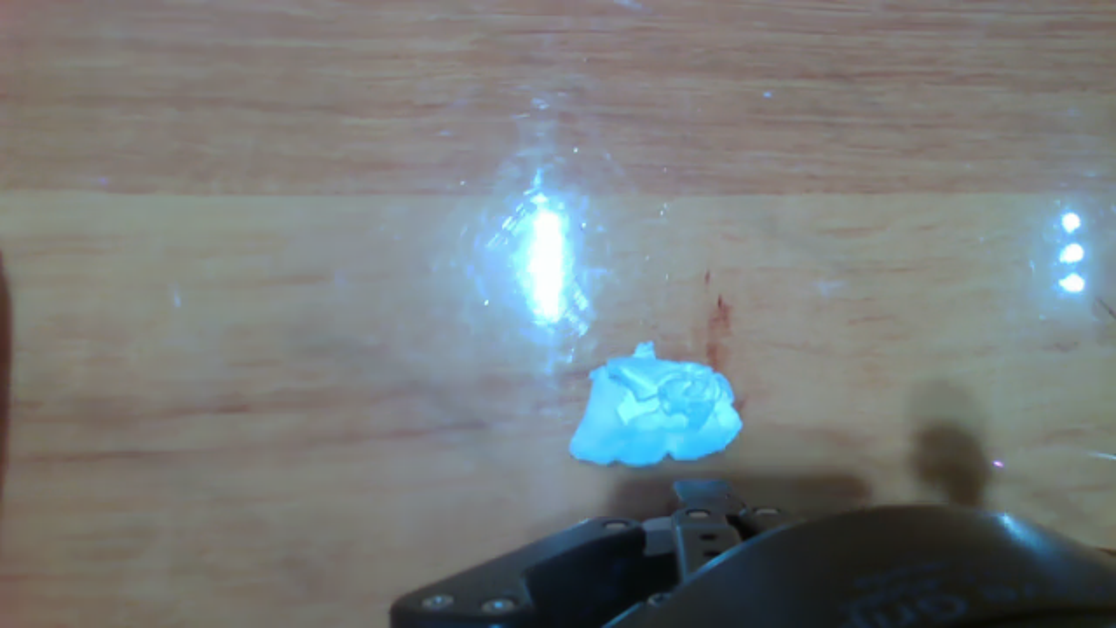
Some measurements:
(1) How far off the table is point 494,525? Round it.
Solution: 0 cm
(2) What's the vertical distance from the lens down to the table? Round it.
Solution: 31 cm
